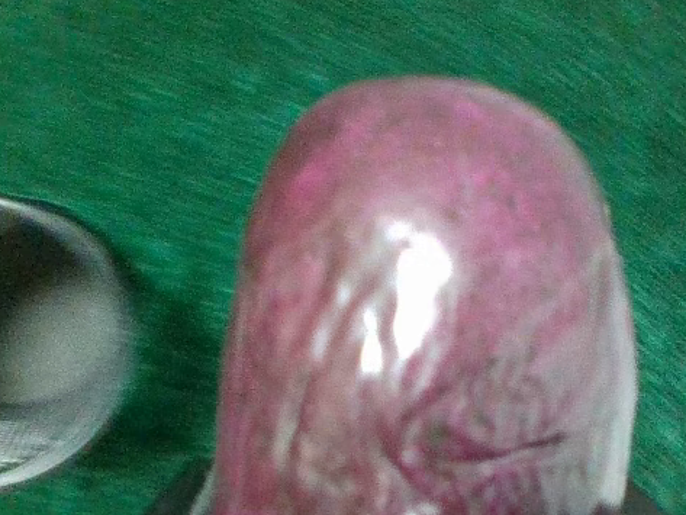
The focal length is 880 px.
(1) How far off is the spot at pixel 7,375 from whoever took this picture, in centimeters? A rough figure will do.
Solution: 34
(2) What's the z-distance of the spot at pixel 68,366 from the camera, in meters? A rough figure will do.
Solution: 0.34
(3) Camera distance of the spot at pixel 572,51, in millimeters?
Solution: 392
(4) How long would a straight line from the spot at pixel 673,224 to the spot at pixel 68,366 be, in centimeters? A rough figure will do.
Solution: 27
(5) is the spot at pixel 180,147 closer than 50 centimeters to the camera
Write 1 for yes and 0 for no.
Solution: 1
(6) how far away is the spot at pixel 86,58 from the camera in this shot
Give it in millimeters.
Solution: 348
